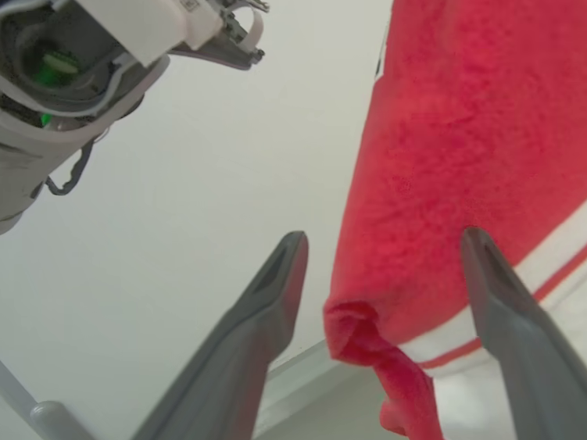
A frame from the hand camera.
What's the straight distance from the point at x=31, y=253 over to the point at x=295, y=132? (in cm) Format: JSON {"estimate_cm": 40.0}
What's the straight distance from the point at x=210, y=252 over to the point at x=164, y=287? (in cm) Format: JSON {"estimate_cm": 8.4}
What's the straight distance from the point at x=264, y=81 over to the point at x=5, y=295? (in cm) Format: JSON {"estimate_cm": 46.9}
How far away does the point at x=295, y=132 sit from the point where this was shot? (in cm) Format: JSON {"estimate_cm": 62.5}
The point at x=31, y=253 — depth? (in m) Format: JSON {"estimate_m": 0.587}
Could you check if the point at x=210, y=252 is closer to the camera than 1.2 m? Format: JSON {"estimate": true}
